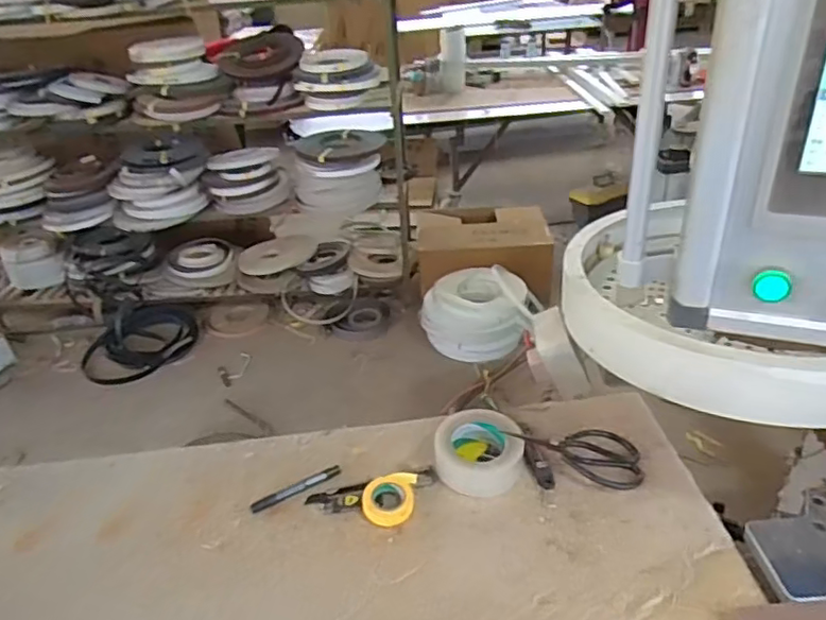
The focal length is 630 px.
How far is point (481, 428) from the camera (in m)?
0.845
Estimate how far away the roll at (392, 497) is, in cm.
83.8
